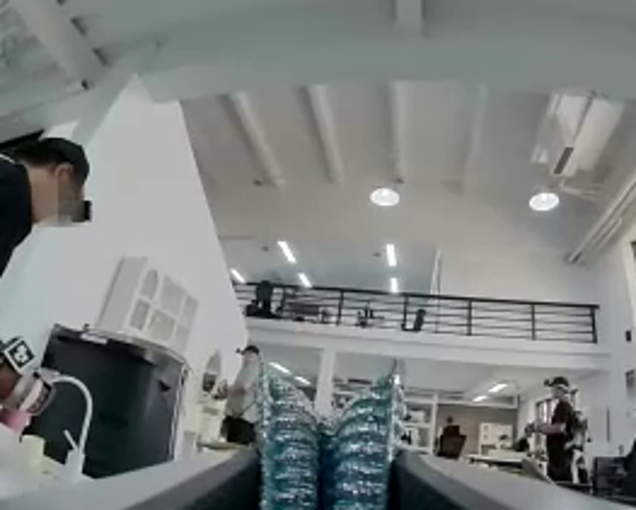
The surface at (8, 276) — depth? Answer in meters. 1.21
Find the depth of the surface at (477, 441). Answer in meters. 5.92
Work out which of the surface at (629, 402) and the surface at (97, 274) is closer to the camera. surface at (97, 274)
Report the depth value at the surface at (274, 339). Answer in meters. 6.39
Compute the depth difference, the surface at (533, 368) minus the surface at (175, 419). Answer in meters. 3.75
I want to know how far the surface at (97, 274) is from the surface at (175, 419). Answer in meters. 1.53
